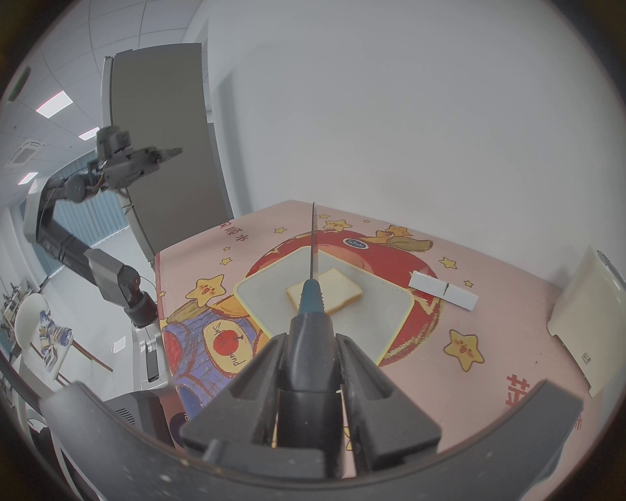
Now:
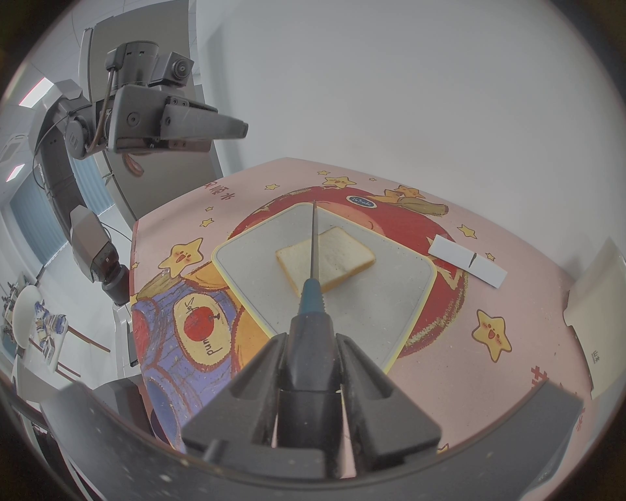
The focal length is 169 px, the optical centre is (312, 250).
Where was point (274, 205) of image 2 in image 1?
[282, 248]
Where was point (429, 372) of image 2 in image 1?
[404, 377]
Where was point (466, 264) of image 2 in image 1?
[441, 294]
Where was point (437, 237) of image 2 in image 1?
[415, 273]
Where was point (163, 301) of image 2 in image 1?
[193, 325]
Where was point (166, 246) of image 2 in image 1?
[190, 279]
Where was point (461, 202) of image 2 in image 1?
[445, 236]
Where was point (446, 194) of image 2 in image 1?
[431, 230]
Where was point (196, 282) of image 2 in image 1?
[221, 311]
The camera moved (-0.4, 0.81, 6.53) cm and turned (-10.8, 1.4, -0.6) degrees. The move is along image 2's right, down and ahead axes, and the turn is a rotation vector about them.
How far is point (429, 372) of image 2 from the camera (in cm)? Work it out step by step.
Match in image 1: (404, 377)
Lens distortion: too large to triangulate
Depth by eye: about 10.8 cm
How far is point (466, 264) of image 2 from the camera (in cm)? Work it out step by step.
Match in image 1: (441, 294)
Lens distortion: too large to triangulate
Depth by eye: about 17.5 cm
